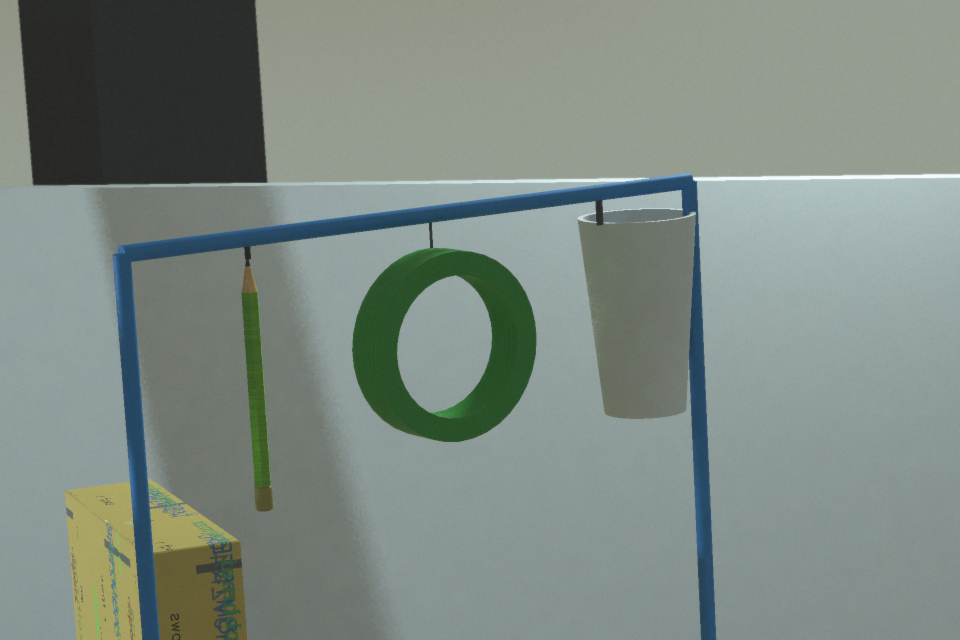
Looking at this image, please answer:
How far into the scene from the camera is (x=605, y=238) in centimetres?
147.6

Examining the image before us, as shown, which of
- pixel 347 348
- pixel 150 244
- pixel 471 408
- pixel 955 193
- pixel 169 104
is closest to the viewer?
pixel 150 244

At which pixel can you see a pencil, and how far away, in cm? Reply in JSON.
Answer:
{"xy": [256, 392], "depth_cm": 136.4}

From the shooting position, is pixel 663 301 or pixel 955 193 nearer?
pixel 663 301

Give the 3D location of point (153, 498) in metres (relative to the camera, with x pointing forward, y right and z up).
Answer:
(1.594, -0.195, -0.107)

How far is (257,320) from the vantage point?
1360mm

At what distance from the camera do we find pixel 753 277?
1.946 metres

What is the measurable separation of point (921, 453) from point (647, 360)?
1.620 feet

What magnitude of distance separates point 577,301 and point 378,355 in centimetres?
63.8

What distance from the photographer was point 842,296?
6.310 feet

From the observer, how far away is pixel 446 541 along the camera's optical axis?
207.6cm

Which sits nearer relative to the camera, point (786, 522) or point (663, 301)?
point (663, 301)

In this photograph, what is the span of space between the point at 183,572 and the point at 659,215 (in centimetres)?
33.8

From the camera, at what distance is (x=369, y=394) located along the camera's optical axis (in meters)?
1.396

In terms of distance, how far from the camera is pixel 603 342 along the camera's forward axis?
1497mm

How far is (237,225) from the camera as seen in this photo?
6.888 feet

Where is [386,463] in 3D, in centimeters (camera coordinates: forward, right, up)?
(208.5, -7.3, -11.2)

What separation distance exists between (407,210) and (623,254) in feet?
0.452
